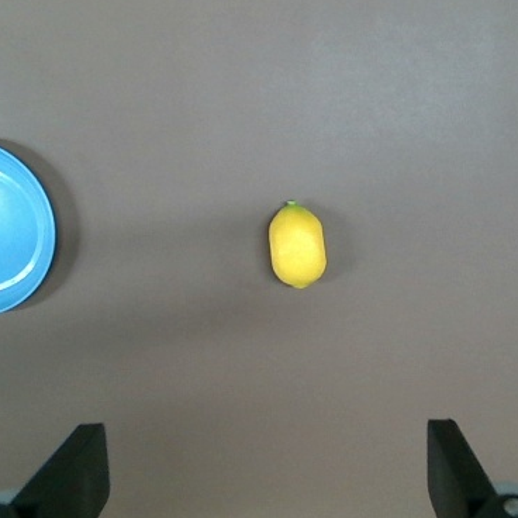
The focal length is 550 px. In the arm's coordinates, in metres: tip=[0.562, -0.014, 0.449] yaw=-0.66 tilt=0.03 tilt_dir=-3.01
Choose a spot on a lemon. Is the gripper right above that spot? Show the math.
Lemon: at (296, 231)
Where the gripper would land: (299, 235)
Gap right in the image ≈ -0.003 m
Gap up in the image ≈ 0.004 m
Image right, in the arm's axes = (cos(yaw), sin(yaw)) = (cos(-0.66), sin(-0.66)) = (0.790, -0.613)
Image up, in the arm's axes = (-sin(yaw), cos(yaw)) = (0.613, 0.790)
Move = gap right · image right + gap up · image up = -0.003 · (0.790, -0.613) + 0.004 · (0.613, 0.790) = (0.000, 0.005) m
Target = tip + move = (0.562, -0.014) + (0.000, 0.005) = (0.562, -0.009) m
Distance to move = √(0.000² + 0.005²) = 0.005 m
Lined up (within 0.02 m)? 0.005 < 0.02, so yes
